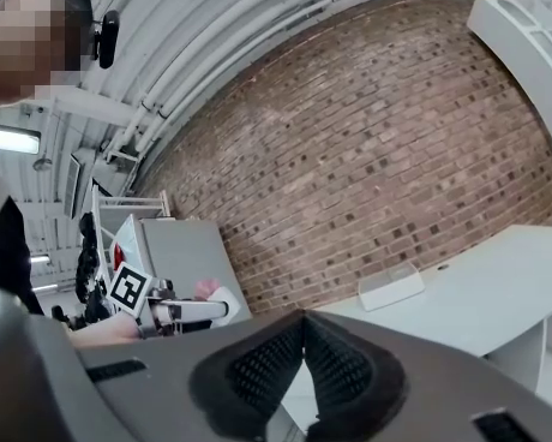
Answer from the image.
What's the distance to point [383, 298] from the camera position? Reply in plain English.
That's 60.1 cm.
For the log: distance between point [154, 332] and point [231, 143]? Reply in plain English.
Around 125.7 cm.
Estimate depth: point [438, 81]. Reply in plain English.
About 59.1 cm.
Next, the distance between point [438, 81] and point [312, 155]. Reply in plain English.
Close to 86.1 cm.
In this picture, how far from the camera is point [154, 332]? Reply in plain English.
The depth is 22.7 cm.
I'd like to know how much farther point [231, 143] is than point [303, 202] from where the camera is. Reply in plain English.
Roughly 25.9 cm farther from the camera.
How far would I have to move to get from point [322, 190] to point [303, 202] in a straight line? Reply in plain English.
Around 12.7 cm.
Depth estimate for point [322, 190], please. Reply in plain English.
Its depth is about 93.8 cm.
